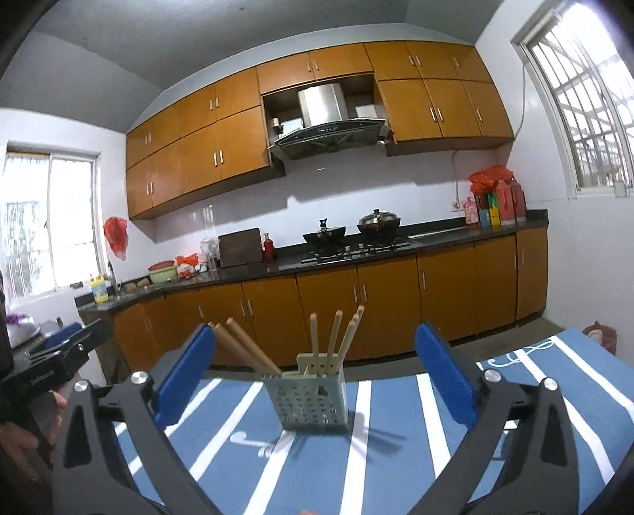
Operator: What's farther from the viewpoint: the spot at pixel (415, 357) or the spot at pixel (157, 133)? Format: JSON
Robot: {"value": "spot at pixel (157, 133)"}
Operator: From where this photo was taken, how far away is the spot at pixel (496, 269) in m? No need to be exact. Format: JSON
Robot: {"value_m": 1.3}
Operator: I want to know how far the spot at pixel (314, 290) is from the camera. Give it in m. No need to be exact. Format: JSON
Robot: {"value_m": 1.5}
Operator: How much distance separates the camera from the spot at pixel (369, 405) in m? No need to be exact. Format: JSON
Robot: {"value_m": 0.4}
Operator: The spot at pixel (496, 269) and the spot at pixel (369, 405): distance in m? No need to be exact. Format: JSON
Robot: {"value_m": 1.5}
